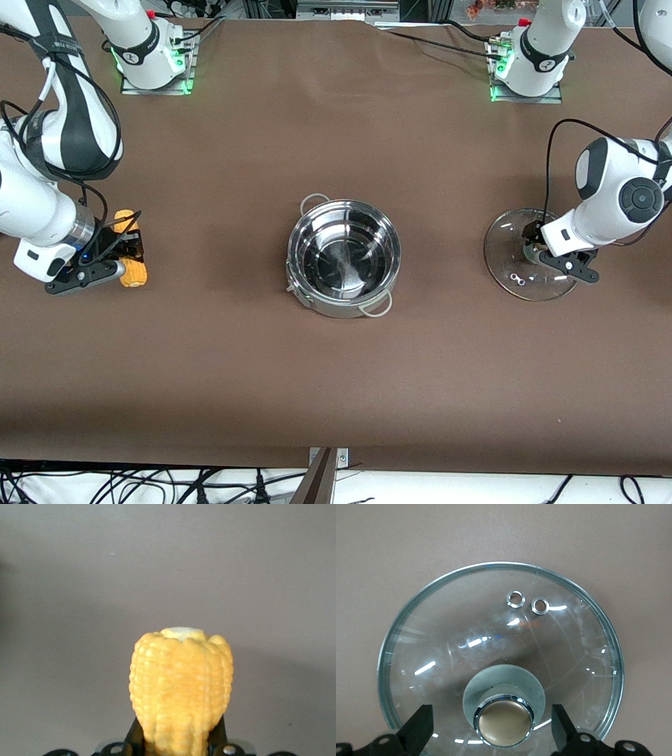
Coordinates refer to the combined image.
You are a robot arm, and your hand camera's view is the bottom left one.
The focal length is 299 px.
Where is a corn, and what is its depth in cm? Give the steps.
Location: (181, 687)
Edge pixels: (136, 715), (222, 715)
Size in the image = 222 - 136 = 86 px
True size ≈ 3.9 cm
Distance = focal length * true size / size in the image = 299 * 3.9 / 86 = 13.6 cm
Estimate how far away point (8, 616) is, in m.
0.356
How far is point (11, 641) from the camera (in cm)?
36.0
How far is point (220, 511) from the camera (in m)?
0.314
